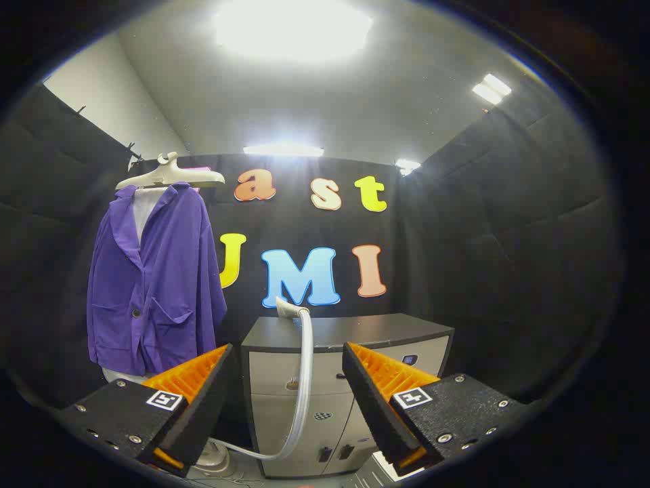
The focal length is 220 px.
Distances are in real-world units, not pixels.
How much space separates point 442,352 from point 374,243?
730mm

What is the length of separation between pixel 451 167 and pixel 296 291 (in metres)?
1.026

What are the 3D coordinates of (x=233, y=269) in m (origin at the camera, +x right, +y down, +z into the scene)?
(-0.401, 0.129, 0.918)

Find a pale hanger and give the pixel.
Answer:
(170,176)

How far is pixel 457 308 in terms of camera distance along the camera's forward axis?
0.807m

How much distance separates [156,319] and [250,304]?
542 mm

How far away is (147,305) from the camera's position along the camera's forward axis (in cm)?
35.4

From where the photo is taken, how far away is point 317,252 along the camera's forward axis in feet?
3.386

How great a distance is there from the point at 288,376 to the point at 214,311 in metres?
0.252

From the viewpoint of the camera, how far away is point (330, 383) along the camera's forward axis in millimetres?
405

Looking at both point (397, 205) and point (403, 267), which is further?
point (397, 205)

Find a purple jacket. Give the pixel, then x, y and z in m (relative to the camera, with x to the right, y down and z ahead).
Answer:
(155, 277), at (-0.377, 0.085, 0.387)

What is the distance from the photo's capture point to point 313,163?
1.266 metres

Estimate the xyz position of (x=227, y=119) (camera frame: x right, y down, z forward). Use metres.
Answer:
(-1.137, -1.841, 2.195)

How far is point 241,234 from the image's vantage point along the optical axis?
3.257 ft

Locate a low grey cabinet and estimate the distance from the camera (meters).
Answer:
(346, 331), 0.538 meters

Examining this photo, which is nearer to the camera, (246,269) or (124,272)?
(124,272)

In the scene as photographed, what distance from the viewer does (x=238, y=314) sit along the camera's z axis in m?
0.853

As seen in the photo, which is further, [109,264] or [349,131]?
[349,131]

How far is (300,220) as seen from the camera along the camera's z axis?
108.8cm
